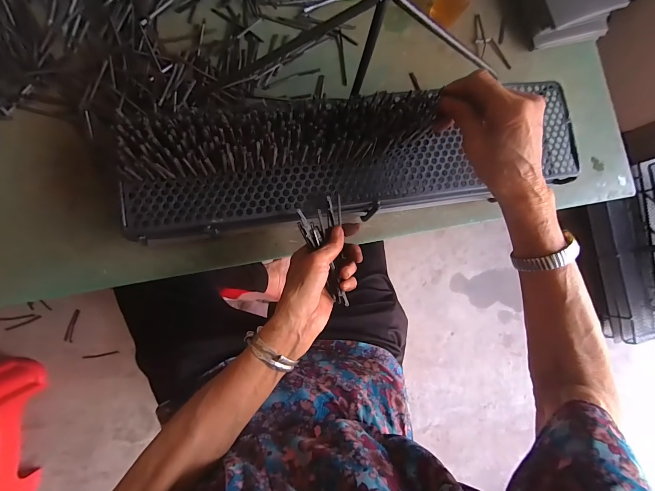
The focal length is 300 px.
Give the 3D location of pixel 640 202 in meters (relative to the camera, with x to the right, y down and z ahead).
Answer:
(1.271, -0.174, 1.229)

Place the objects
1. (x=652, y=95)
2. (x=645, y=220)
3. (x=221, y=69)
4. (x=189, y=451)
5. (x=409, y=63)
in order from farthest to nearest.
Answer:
(x=645, y=220), (x=652, y=95), (x=409, y=63), (x=221, y=69), (x=189, y=451)

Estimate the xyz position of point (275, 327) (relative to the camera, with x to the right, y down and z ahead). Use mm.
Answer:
(-51, 80, 297)

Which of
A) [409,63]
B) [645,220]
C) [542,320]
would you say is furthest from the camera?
[645,220]

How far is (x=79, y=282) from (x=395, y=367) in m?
0.483

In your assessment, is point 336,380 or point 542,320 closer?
point 542,320

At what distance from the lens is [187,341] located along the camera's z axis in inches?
19.64

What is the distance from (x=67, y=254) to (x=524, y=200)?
0.566 metres

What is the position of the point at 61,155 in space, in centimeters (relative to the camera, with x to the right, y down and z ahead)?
(-36.9, -12.6, 42.1)

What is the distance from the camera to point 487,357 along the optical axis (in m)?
1.113

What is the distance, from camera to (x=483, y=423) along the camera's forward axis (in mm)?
1094

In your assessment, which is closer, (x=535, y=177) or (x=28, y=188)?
(x=535, y=177)

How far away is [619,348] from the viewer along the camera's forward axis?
45.81 inches

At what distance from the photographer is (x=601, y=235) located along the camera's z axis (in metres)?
1.133

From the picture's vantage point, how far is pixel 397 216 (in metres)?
0.482

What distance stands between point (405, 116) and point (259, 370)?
0.331 meters

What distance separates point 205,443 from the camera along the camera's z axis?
284 millimetres

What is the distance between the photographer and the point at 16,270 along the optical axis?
0.419m

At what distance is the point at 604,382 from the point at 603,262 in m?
1.149

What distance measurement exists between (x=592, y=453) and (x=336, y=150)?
0.366 m

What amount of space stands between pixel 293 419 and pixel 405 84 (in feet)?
1.705

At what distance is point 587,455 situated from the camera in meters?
0.235

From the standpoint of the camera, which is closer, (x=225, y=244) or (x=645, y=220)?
(x=225, y=244)
